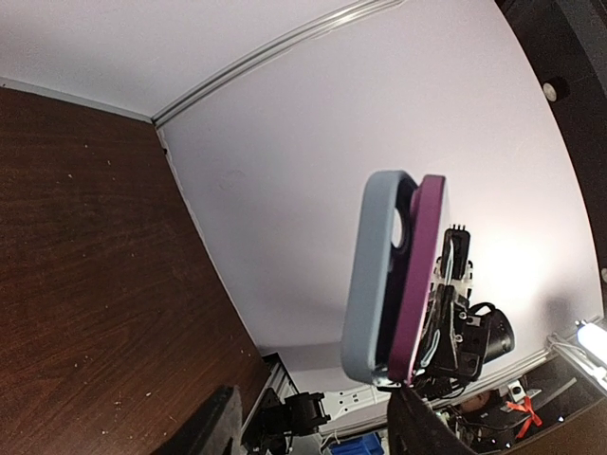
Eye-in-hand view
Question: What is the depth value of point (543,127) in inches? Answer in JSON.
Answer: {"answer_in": 24.8}

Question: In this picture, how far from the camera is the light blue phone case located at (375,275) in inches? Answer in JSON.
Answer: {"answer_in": 3.6}

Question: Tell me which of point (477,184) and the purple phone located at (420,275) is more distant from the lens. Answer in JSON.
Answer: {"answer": "point (477,184)"}

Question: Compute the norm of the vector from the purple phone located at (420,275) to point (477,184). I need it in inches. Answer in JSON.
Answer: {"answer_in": 28.0}

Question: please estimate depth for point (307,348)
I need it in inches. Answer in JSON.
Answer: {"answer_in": 31.5}

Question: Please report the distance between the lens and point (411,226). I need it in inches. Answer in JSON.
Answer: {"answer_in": 3.8}

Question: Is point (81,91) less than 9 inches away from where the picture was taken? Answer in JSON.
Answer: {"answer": false}

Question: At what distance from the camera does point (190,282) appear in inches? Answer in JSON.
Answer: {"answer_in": 24.5}

